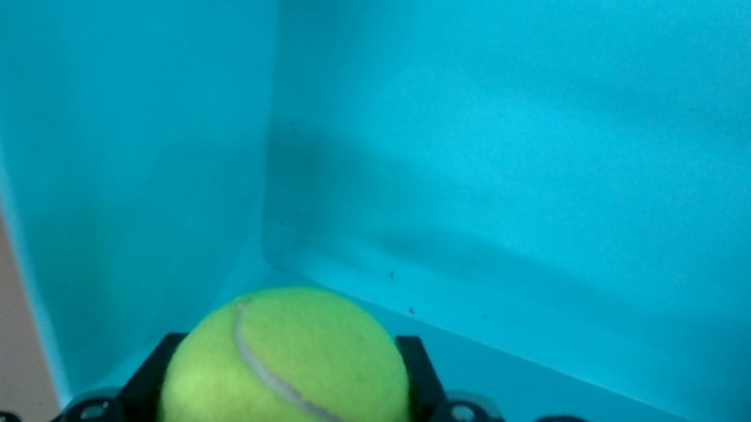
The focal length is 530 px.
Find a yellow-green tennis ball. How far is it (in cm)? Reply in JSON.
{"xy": [283, 398], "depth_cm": 10.6}
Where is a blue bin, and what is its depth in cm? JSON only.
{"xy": [444, 85], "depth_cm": 16.3}
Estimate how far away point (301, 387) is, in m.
0.11
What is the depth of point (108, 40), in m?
0.11
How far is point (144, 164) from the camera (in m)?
0.13
